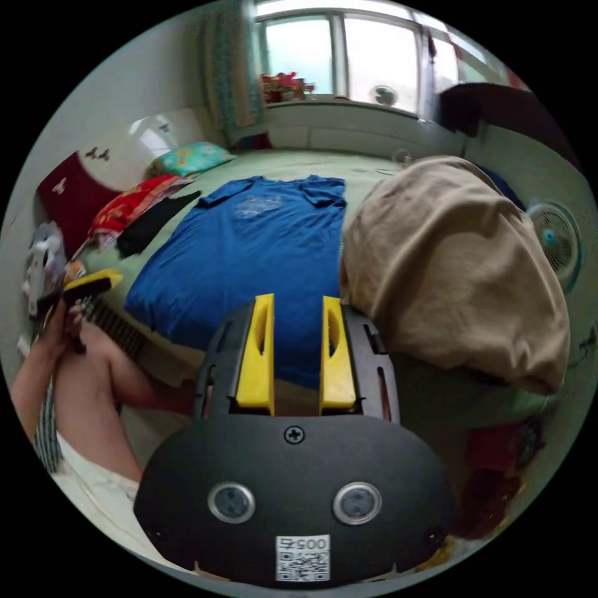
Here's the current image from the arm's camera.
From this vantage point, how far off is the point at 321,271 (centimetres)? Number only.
30.6
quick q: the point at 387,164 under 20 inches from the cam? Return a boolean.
False
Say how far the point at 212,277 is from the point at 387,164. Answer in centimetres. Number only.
145.9
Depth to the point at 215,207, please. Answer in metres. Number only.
0.524
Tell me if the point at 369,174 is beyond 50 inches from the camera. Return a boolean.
False
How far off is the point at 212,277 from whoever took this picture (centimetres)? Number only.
32.7
